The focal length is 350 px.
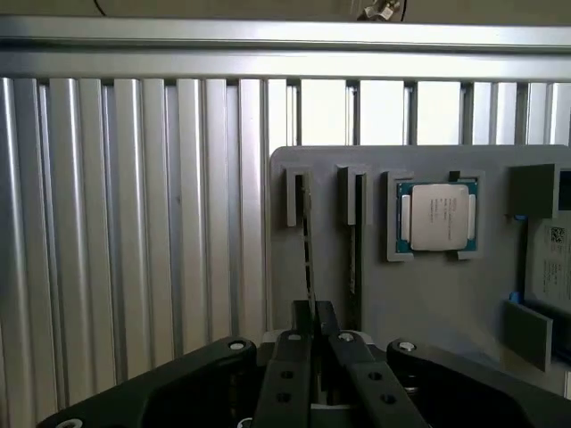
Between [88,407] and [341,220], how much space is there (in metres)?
0.180

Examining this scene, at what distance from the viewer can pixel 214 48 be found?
229mm

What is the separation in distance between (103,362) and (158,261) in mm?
81

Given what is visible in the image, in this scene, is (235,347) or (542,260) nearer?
(235,347)

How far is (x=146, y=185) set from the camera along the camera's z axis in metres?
0.234

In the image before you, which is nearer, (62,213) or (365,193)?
(365,193)

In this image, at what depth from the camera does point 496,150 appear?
23.5 centimetres

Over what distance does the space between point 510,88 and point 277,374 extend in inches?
10.08

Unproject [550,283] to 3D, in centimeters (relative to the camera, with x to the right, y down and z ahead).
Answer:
(16.5, 4.1, 21.5)

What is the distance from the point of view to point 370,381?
0.083 meters

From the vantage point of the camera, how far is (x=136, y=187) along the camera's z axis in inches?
9.16

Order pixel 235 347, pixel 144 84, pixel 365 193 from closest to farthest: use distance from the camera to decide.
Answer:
pixel 235 347
pixel 365 193
pixel 144 84

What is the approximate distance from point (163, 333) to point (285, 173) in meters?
0.137

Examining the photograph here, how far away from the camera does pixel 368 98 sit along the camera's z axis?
0.773 ft

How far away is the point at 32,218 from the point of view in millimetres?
230

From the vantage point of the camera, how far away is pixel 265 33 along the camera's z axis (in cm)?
22.6

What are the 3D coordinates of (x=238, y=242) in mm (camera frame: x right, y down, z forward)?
(-31, 16, 239)
